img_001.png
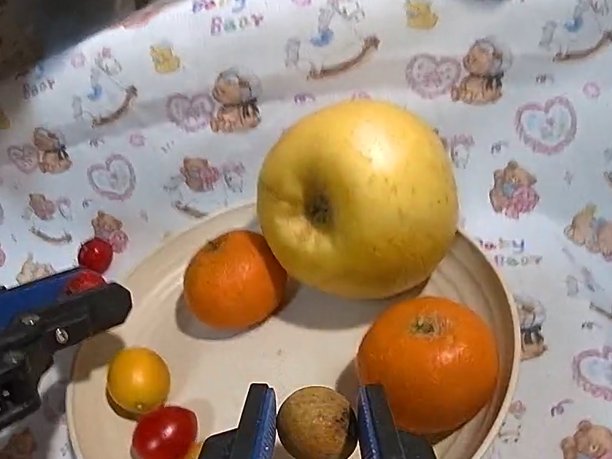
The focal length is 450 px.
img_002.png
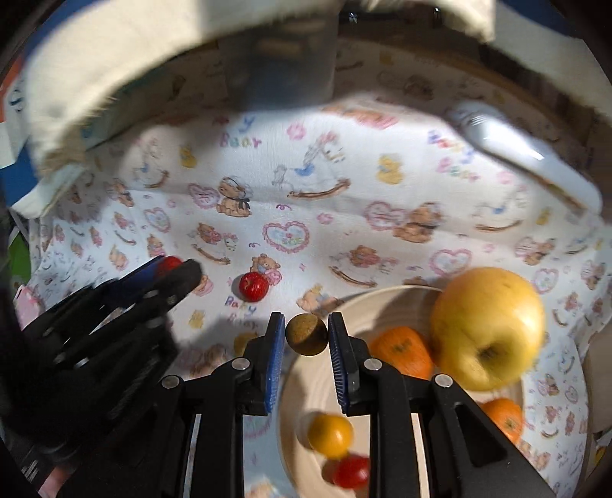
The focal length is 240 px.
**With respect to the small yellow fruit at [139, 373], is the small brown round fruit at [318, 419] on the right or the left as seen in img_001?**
Right

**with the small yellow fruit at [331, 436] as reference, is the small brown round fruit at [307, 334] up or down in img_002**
Up

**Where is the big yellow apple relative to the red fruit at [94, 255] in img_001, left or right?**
Right

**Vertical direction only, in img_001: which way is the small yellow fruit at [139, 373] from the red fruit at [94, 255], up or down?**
Down

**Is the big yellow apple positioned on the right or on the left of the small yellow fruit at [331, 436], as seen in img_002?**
Right

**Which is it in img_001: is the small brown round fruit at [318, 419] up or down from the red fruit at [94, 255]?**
Down

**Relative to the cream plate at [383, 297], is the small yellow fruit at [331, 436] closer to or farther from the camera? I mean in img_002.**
Closer

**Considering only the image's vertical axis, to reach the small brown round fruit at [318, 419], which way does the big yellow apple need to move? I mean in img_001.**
Down

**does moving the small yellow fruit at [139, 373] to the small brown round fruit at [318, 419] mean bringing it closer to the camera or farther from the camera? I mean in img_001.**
Closer

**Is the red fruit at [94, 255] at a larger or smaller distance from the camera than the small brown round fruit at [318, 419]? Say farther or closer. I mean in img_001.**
Farther

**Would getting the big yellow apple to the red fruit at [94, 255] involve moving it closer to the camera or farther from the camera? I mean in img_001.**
Farther

